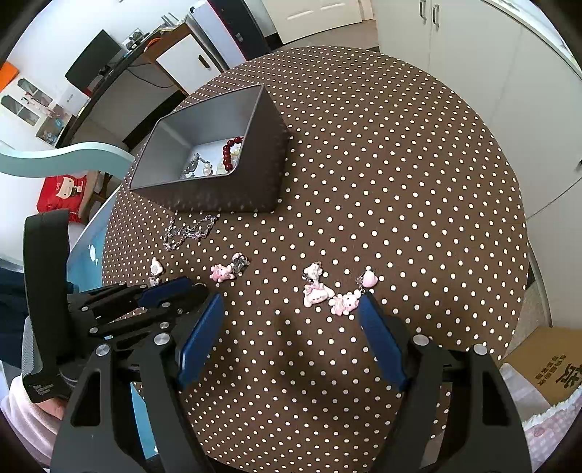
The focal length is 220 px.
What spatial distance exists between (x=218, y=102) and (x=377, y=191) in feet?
0.597

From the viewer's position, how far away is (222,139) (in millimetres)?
261

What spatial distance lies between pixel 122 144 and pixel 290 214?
2.531m

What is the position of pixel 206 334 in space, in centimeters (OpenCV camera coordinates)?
(-3.8, 4.3, 8.7)

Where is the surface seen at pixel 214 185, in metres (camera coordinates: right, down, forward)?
(-0.062, -0.042, 0.168)

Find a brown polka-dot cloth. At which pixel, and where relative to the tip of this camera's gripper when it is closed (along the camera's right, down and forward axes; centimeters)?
(401, 182), offset (9.5, -8.5, 4.9)

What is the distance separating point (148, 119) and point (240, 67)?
2.089 meters

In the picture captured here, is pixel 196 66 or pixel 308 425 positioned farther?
pixel 196 66

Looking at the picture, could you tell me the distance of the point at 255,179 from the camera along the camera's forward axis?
0.175 metres

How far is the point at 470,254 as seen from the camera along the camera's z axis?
0.465 feet

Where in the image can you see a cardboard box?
[545, 364]

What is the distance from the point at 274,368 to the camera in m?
0.173

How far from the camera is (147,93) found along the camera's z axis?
1.421 m

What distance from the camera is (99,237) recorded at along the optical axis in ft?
2.554

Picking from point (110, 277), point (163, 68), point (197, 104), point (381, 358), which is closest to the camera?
point (381, 358)

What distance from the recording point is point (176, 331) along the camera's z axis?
0.256ft

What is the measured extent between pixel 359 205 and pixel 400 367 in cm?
14.6

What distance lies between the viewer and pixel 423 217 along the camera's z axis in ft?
0.539

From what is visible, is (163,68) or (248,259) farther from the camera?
(163,68)
